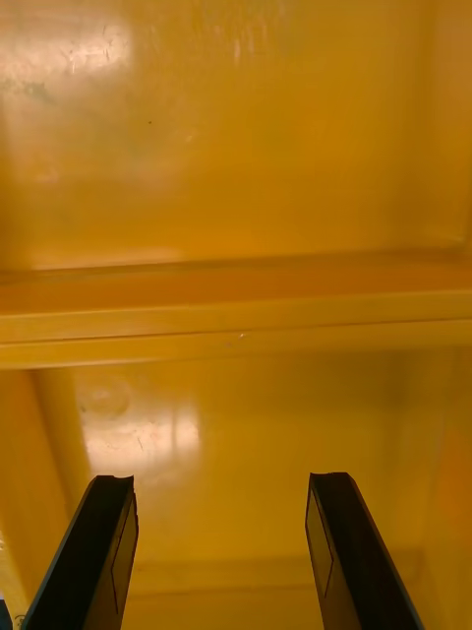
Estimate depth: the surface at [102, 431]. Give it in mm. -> about 289 mm
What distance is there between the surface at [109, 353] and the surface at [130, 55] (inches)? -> about 6.3 in
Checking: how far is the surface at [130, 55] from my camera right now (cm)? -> about 20.6 cm
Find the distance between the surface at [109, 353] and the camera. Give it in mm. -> about 195 mm
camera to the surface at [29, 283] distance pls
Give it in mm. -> about 236 mm
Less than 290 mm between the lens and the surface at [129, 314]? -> yes
